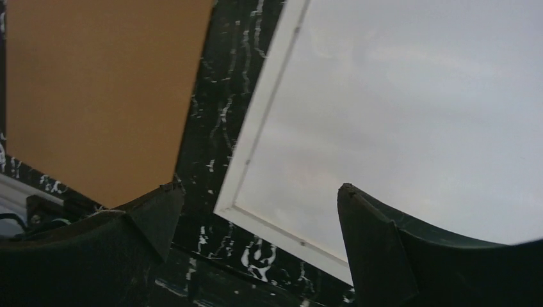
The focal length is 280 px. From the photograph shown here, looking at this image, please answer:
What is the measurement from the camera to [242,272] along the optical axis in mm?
367

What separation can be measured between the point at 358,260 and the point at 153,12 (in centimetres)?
34.0

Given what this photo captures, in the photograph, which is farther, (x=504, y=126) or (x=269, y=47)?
(x=269, y=47)

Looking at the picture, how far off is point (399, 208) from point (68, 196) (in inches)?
18.76

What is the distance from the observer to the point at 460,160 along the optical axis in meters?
0.245

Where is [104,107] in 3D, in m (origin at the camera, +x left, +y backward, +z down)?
(0.226, -0.372, -0.066)

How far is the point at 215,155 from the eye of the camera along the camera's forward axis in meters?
0.338

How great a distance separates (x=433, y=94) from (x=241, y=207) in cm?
22.3

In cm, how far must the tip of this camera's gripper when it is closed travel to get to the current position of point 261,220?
17.4

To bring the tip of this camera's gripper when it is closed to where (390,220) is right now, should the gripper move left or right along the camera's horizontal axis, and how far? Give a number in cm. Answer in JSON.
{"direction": "right", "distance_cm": 4.7}

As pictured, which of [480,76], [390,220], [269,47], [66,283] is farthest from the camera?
[269,47]

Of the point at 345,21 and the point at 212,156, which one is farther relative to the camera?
the point at 212,156

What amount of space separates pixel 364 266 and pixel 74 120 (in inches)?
17.22

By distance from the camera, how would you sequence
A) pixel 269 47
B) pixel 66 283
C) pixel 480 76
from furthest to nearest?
pixel 269 47 > pixel 480 76 > pixel 66 283

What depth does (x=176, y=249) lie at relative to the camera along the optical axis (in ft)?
1.285

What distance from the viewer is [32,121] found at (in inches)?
16.48

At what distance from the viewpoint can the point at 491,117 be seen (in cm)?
23.1

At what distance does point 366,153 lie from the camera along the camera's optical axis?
0.874 feet

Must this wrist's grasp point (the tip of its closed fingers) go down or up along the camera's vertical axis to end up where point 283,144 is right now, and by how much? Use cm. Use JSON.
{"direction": "up", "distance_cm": 3.0}

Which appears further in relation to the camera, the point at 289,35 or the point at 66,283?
the point at 289,35

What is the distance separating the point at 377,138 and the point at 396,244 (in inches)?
7.69

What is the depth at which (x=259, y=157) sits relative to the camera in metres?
0.299

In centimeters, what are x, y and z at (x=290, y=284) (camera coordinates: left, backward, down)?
(-2.3, -34.9, 16.2)

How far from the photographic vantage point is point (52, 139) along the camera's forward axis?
1.361ft

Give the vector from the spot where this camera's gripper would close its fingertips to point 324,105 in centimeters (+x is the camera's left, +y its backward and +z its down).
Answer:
(-5.8, -11.9, -6.6)

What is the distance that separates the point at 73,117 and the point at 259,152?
0.952ft

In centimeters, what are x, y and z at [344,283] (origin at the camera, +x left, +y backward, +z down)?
(-8.6, -32.6, 15.1)
